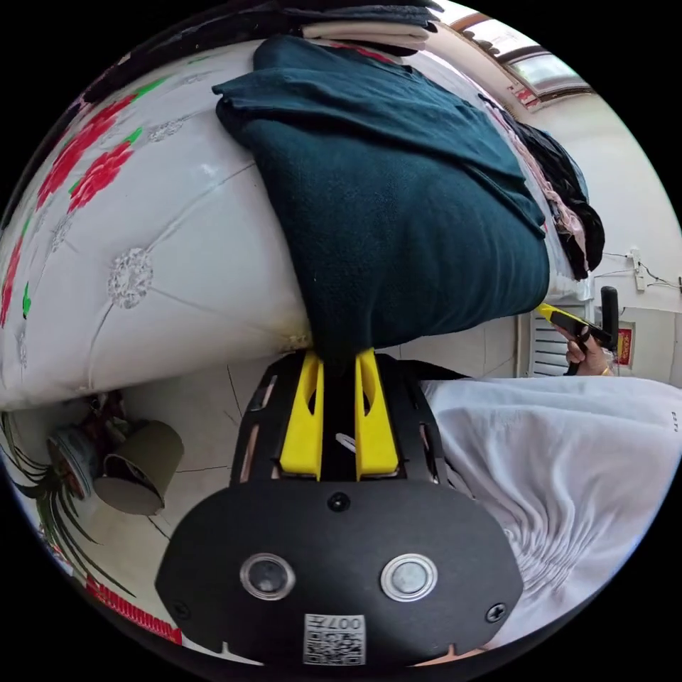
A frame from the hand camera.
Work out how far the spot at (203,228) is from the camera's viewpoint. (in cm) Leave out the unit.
7.3
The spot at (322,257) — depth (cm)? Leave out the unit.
8.4
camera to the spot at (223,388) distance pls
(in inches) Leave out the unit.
30.1
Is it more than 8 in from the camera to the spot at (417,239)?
no
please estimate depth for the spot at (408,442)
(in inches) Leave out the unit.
2.6
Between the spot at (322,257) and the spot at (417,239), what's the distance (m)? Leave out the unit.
0.063
